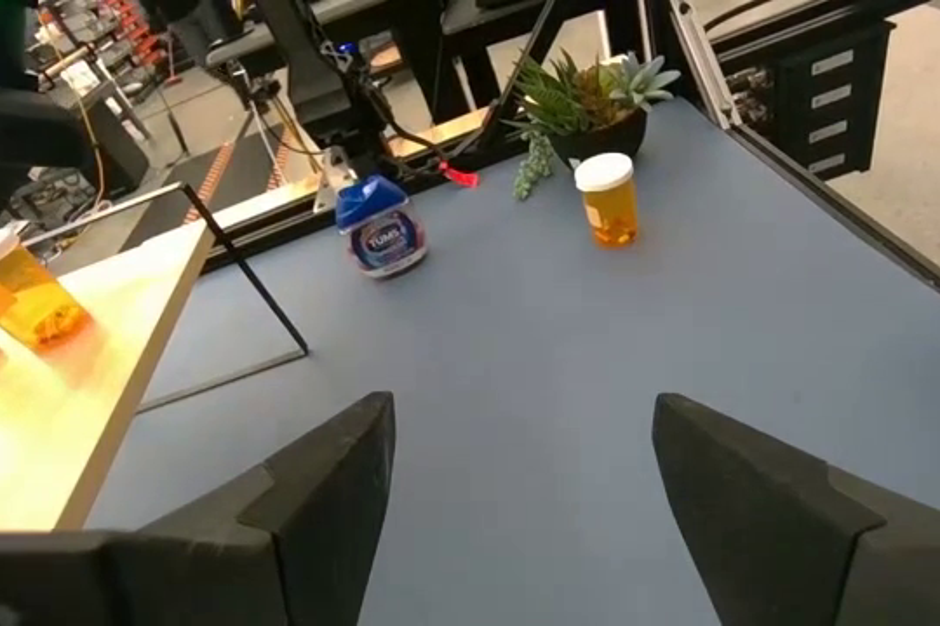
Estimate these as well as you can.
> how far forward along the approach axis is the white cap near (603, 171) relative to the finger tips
364 mm
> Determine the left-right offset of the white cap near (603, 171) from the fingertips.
90 mm right
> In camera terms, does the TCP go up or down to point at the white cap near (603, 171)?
up
